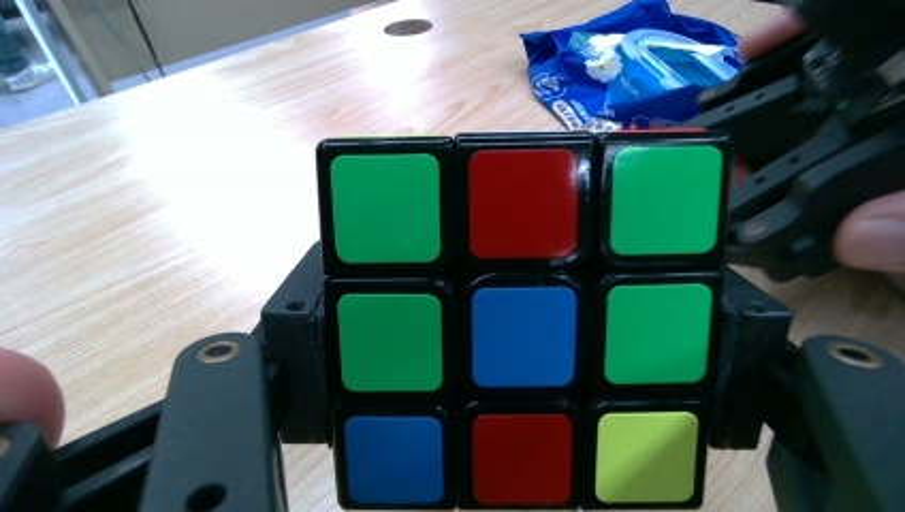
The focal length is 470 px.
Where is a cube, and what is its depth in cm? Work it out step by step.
Pixel: (521, 321)
Opposite edges: (325, 321), (718, 321)
Span in the image = 718 - 325 = 393 px
Actual span ~ 6.2 cm
Distance from the camera = focal length * actual span / span in the image = 470 * 6.2 / 393 = 7.4 cm
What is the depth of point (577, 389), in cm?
7.5
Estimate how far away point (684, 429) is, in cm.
7.4
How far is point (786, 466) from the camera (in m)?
0.068
